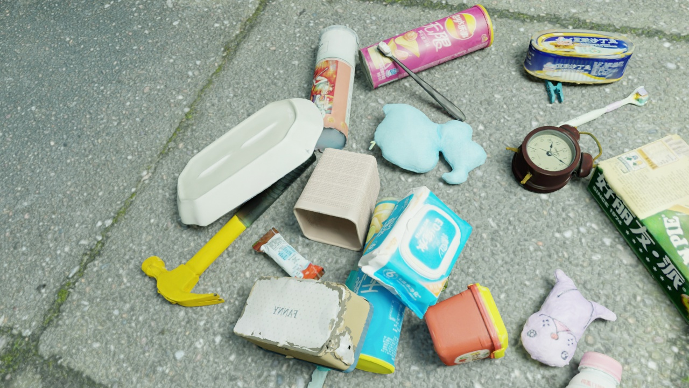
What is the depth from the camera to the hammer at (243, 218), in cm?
72.8
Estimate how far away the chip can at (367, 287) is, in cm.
62.3
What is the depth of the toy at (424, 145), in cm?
73.3
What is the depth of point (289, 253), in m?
0.671
